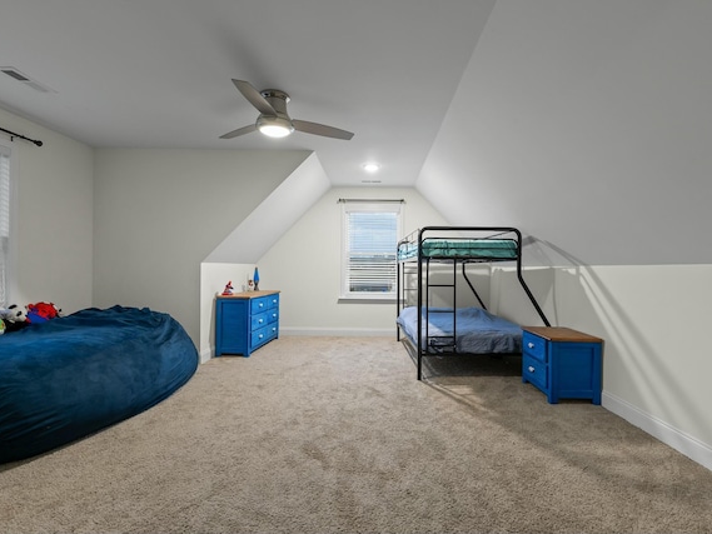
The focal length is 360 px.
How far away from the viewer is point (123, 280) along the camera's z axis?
13.8ft

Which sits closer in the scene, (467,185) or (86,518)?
(86,518)

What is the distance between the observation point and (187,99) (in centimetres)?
290

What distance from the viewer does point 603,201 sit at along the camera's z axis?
2.16 m

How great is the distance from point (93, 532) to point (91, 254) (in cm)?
358

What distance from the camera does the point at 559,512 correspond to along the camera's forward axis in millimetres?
1536

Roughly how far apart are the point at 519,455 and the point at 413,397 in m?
1.06

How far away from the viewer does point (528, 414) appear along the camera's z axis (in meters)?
2.58

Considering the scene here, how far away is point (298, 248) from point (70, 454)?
3.88 m

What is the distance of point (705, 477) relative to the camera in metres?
1.78

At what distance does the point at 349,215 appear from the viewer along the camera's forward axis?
225 inches

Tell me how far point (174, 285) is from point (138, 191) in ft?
3.71

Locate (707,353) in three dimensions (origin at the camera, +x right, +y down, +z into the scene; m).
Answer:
(1.91, 0.47, 1.89)

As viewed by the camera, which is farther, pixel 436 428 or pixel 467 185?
pixel 467 185

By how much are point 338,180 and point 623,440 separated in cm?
434

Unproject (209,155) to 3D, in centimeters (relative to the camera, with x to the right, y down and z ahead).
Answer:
(-162, -124, 414)

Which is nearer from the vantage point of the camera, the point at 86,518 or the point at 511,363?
the point at 86,518

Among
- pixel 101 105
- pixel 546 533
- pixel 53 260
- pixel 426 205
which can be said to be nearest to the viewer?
pixel 546 533

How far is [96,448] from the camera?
2.20m

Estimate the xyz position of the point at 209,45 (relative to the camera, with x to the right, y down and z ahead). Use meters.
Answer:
(-0.86, -1.31, 2.19)

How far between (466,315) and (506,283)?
75 cm

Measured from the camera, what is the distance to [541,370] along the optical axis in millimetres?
2959

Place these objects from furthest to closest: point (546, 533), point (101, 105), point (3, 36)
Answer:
point (101, 105)
point (3, 36)
point (546, 533)
